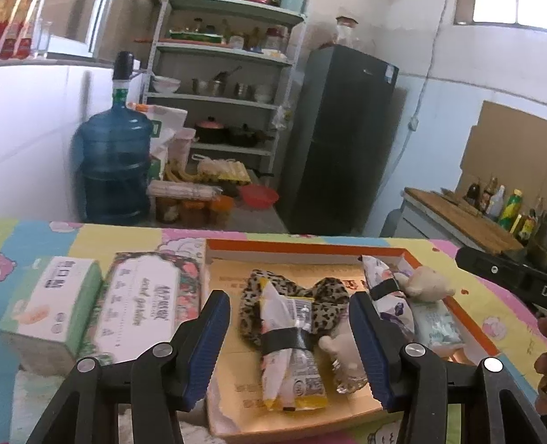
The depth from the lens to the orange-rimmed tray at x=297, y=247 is 35.0 centimeters.
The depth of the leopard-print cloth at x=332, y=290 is 25.3 centimeters.
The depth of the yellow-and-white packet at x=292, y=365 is 18.3 centimeters.
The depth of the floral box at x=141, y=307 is 17.2 centimeters.
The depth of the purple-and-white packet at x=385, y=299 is 25.0 centimeters.
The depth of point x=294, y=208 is 203.8 centimeters.
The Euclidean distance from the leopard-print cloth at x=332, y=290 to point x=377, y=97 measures 191.2 centimeters.
